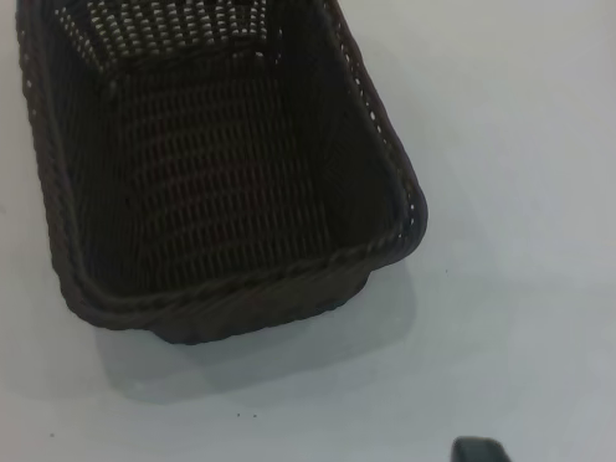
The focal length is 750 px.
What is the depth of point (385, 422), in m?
0.444
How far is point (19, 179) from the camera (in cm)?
52.4
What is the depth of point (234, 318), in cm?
42.1
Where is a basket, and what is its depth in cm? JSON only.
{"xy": [229, 180], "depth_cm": 52.4}
